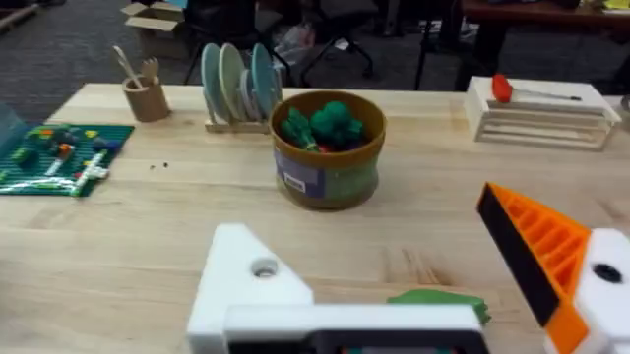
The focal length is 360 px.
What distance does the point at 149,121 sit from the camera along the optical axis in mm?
607

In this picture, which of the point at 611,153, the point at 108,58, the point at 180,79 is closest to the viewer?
the point at 611,153

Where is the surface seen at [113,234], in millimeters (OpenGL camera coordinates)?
(-239, -65, -432)

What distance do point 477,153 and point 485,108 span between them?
6.7 cm

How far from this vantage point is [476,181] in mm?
488

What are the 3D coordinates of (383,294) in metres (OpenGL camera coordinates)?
(0.073, -0.117, -0.369)

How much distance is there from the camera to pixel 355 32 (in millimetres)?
3201

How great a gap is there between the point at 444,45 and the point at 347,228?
2.806m

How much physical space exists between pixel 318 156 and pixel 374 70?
2.468 metres

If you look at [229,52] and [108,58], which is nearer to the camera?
[229,52]

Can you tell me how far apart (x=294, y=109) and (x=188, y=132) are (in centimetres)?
23.3

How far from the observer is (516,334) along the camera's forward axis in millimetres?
337

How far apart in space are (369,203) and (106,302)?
316 millimetres

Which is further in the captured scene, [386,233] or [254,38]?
[254,38]

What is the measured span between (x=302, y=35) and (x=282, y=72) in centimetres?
46.5

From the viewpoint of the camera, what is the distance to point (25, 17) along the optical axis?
3.637 metres

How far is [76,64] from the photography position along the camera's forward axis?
9.391 feet

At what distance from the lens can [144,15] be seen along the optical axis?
284.8 centimetres

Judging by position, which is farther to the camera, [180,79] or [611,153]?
[180,79]

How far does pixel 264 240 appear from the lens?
1.383 ft

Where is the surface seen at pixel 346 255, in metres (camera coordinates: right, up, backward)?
(0.038, -0.084, -0.405)

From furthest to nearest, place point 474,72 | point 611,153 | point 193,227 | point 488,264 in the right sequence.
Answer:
point 474,72 > point 611,153 > point 193,227 > point 488,264

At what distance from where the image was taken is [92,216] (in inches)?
17.87
